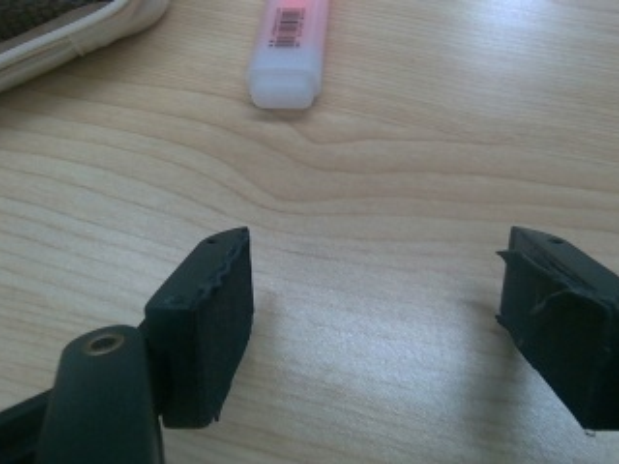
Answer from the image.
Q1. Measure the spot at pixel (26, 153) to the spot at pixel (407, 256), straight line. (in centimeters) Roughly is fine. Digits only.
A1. 13

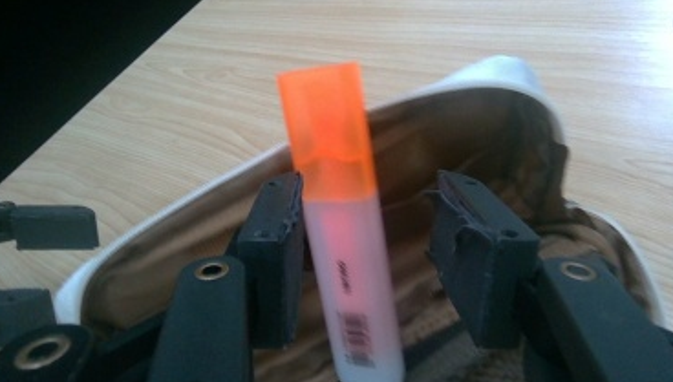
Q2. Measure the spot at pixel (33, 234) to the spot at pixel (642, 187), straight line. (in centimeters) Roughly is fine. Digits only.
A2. 33

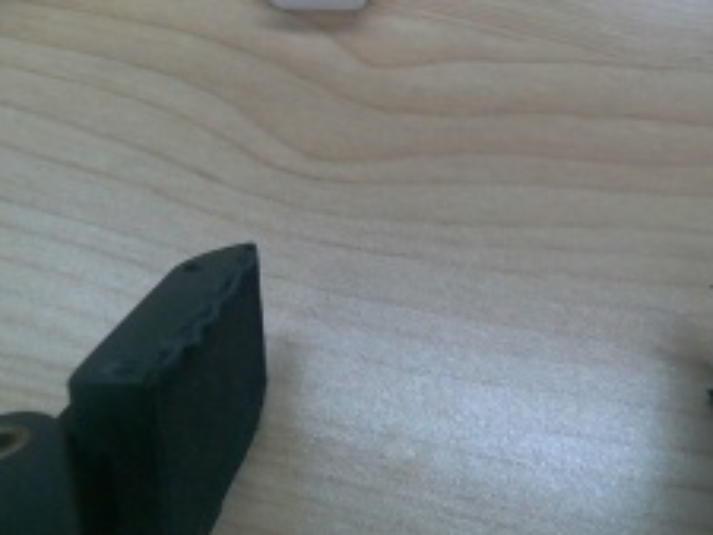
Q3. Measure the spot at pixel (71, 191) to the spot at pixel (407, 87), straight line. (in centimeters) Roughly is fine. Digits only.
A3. 7

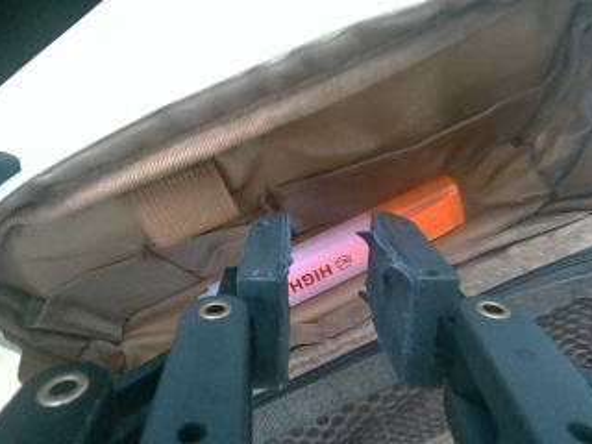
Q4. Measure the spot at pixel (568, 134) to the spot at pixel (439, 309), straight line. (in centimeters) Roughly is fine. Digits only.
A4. 12

